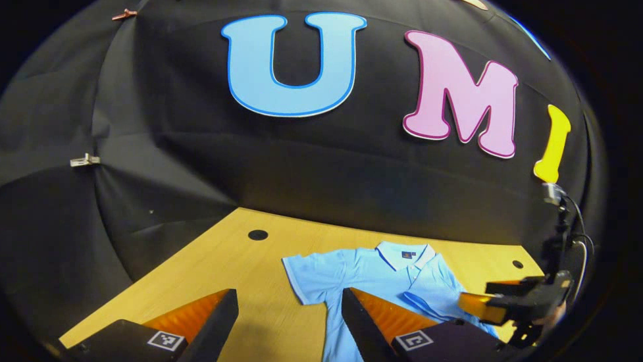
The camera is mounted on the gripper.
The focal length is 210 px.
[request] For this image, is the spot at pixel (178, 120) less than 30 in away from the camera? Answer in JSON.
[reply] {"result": true}
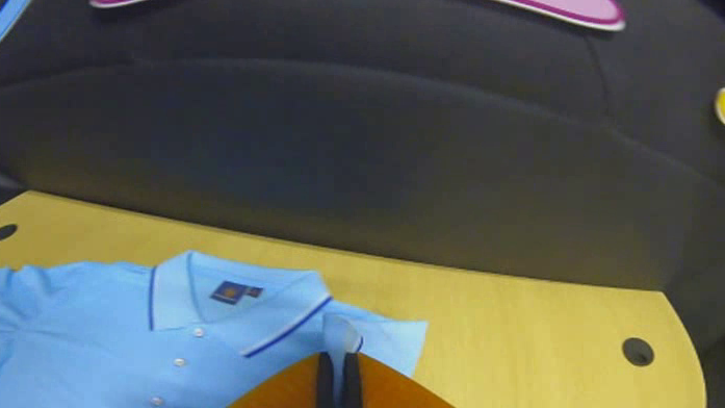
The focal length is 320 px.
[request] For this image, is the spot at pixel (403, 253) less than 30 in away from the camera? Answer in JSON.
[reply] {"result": true}
